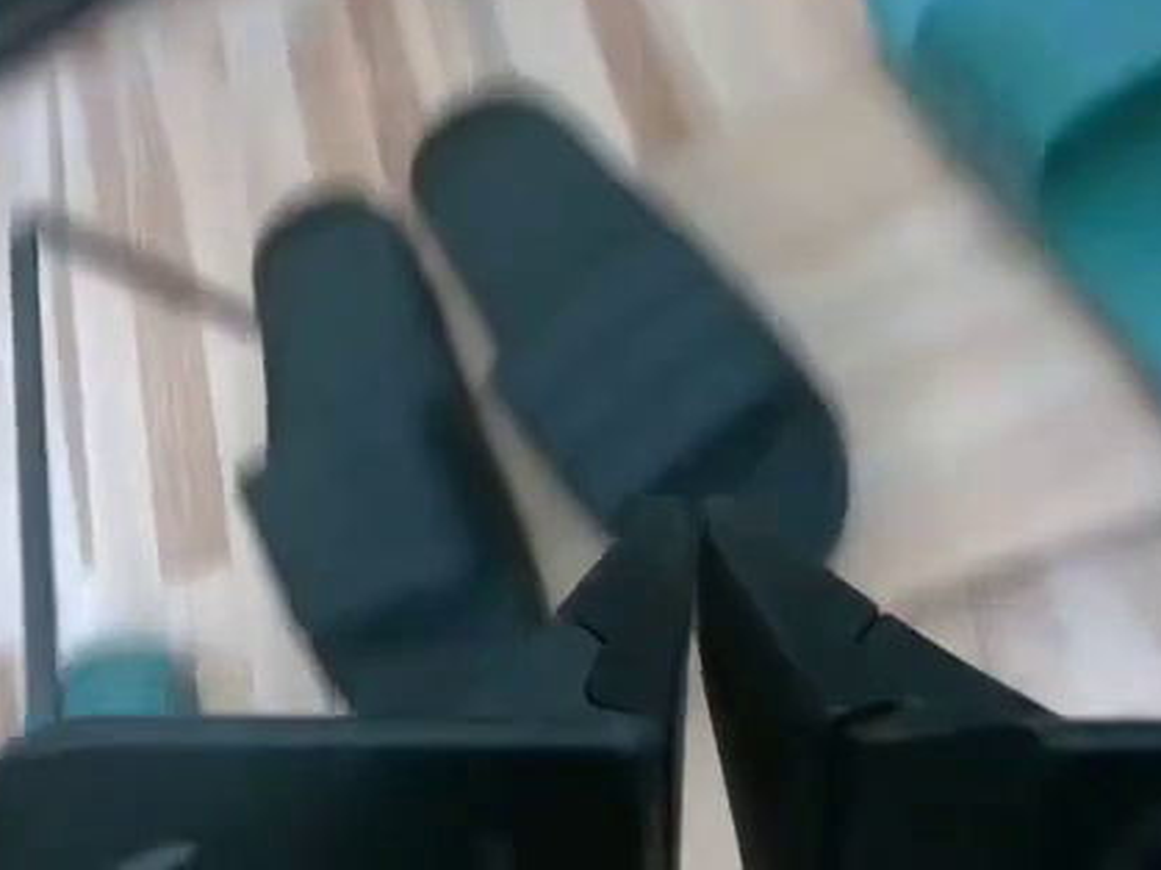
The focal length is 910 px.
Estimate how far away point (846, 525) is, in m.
0.312
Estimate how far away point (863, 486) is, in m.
0.314
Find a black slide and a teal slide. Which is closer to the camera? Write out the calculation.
Black slide: pixel (652, 386), depth ≈ 29.1 cm
Teal slide: pixel (1109, 51), depth ≈ 25.3 cm
Compare the depths: 25.3 < 29.1
Closer: teal slide
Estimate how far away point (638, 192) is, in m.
0.344
